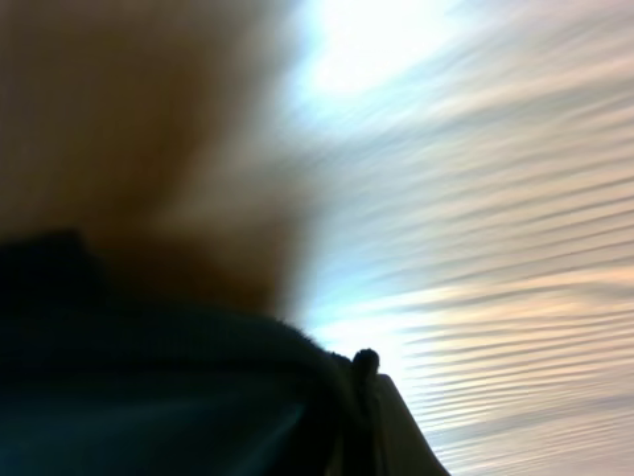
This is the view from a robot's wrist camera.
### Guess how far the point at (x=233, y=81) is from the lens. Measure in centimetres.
11.8 cm

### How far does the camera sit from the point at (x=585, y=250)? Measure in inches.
6.2 in

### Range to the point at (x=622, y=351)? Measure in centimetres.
18.4 cm

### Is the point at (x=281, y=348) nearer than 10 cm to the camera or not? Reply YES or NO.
NO

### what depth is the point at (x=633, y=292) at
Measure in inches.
6.7 in

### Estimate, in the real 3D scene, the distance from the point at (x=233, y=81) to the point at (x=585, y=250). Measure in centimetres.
14.1 cm

